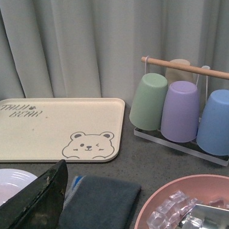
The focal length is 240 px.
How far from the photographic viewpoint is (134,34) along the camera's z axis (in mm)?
590

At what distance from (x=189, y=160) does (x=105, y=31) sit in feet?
1.254

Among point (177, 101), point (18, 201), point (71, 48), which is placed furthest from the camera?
point (71, 48)

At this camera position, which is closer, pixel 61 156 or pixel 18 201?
pixel 18 201

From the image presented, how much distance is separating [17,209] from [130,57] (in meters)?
0.590

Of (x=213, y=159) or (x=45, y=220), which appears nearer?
(x=45, y=220)

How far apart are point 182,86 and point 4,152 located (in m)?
0.419

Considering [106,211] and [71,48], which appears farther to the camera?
[71,48]

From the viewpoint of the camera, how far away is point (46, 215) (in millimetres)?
84

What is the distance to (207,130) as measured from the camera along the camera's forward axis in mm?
424

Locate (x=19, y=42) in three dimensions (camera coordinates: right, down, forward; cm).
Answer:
(-23.9, -18.3, 63.8)

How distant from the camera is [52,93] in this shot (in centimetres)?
75.4

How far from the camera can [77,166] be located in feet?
1.686

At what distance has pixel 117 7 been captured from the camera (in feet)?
1.887

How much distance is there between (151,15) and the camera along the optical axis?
0.574m

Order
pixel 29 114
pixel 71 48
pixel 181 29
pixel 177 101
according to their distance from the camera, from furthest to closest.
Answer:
pixel 29 114 > pixel 71 48 > pixel 181 29 > pixel 177 101

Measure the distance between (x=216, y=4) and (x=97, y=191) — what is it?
511mm

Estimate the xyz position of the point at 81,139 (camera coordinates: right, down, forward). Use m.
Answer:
(-0.076, 0.059, 0.586)

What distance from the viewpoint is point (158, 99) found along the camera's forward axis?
47.3 cm

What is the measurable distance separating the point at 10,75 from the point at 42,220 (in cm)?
70.7

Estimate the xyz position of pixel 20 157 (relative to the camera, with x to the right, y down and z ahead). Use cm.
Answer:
(-20.4, 9.4, 55.1)

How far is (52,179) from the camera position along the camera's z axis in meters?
0.087

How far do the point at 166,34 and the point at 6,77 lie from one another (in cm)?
46.7
